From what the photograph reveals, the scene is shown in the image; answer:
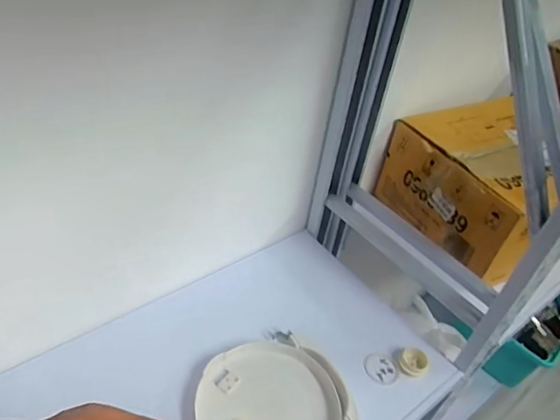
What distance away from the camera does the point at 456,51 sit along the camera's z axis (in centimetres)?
88.2

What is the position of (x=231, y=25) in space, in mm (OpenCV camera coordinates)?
(-71, -267, 680)

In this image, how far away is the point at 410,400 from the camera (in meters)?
0.742

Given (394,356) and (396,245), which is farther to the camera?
(396,245)

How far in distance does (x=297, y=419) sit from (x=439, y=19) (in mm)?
716

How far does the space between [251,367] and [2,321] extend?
1.233ft

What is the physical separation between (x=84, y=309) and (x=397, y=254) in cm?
55.8

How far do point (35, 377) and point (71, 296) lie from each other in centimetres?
12.8

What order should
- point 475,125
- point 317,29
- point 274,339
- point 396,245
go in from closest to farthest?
point 317,29 → point 274,339 → point 396,245 → point 475,125

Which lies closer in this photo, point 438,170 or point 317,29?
point 317,29

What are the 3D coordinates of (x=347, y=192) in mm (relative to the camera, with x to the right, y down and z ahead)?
(141, -37, 984)

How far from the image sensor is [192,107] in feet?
2.417

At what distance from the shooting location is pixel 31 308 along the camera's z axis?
2.324 feet

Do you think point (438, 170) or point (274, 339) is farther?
point (438, 170)

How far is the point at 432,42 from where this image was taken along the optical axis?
885 mm

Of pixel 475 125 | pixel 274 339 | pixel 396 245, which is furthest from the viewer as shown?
pixel 475 125

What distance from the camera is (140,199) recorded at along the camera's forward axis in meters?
0.758

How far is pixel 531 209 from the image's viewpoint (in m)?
0.634

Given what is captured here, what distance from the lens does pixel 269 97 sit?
2.465 feet

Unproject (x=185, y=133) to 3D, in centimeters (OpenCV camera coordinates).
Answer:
(-15.2, -12.3, 75.2)

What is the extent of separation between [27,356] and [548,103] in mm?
824

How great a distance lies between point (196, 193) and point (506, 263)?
58.0 cm

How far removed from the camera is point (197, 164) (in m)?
0.773
